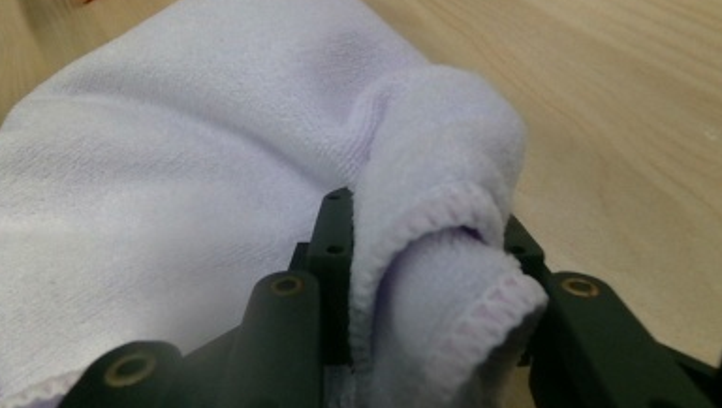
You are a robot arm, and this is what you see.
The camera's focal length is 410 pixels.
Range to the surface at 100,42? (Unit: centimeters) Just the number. 23.7
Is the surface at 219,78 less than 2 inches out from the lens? no
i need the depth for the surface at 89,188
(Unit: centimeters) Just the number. 12.8
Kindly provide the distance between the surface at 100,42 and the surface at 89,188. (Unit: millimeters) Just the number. 156
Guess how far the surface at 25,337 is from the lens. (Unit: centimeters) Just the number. 10.5
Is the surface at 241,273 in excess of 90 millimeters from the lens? yes
